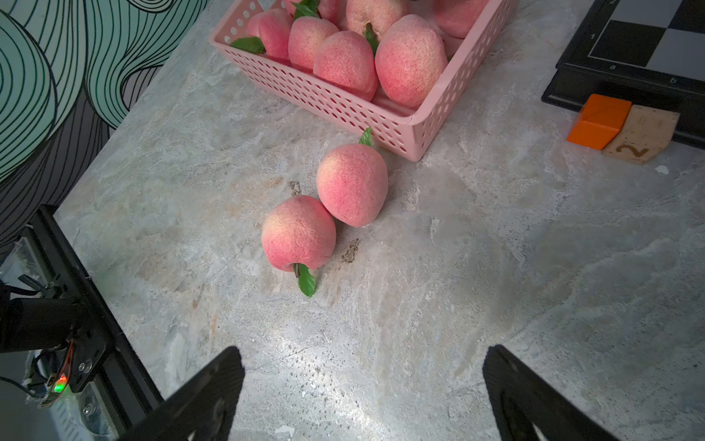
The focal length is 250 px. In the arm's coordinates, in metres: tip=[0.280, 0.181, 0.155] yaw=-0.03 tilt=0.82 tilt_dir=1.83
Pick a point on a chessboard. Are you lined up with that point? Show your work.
Chessboard: pixel (635, 51)
Going straight down, the gripper lands at: (406, 328)
Error right in the picture ≈ 0.205 m
Error up in the picture ≈ 0.210 m
Picture right, in the arm's axes = (cos(yaw), sin(yaw)) = (cos(-0.03), sin(-0.03)) = (1.000, -0.030)
Picture up, in the arm's axes = (-sin(yaw), cos(yaw)) = (0.030, 1.000)
Move = error right × picture right + error up × picture up = 0.205 × (1.000, -0.030) + 0.210 × (0.030, 1.000) = (0.211, 0.204) m
Target = tip + move = (0.280, 0.181) + (0.211, 0.204) = (0.491, 0.385) m
Distance to move = √(0.211² + 0.204²) = 0.293 m
Lined up (within 0.02 m)? 0.293 ≥ 0.02, so no
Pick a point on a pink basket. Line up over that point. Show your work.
Pink basket: pixel (405, 129)
Going straight down, the gripper lands at: (406, 328)
Error right in the picture ≈ 0.014 m
Error up in the picture ≈ 0.159 m
Picture right, in the arm's axes = (cos(yaw), sin(yaw)) = (cos(-0.03), sin(-0.03)) = (1.000, -0.030)
Picture up, in the arm's axes = (-sin(yaw), cos(yaw)) = (0.030, 1.000)
Move = error right × picture right + error up × picture up = 0.014 × (1.000, -0.030) + 0.159 × (0.030, 1.000) = (0.019, 0.159) m
Target = tip + move = (0.280, 0.181) + (0.019, 0.159) = (0.299, 0.340) m
Distance to move = √(0.019² + 0.159²) = 0.160 m
Lined up before the move (within 0.02 m)? 0.160 ≥ 0.02, so no
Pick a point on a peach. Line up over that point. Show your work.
Peach: pixel (351, 178)
Going straight down, the gripper lands at: (406, 328)
Error right in the picture ≈ -0.037 m
Error up in the picture ≈ 0.123 m
Picture right, in the arm's axes = (cos(yaw), sin(yaw)) = (cos(-0.03), sin(-0.03)) = (1.000, -0.030)
Picture up, in the arm's axes = (-sin(yaw), cos(yaw)) = (0.030, 1.000)
Move = error right × picture right + error up × picture up = -0.037 × (1.000, -0.030) + 0.123 × (0.030, 1.000) = (-0.033, 0.124) m
Target = tip + move = (0.280, 0.181) + (-0.033, 0.124) = (0.247, 0.305) m
Distance to move = √((-0.033)² + 0.124²) = 0.128 m
Lined up before the move (within 0.02 m)? 0.128 ≥ 0.02, so no
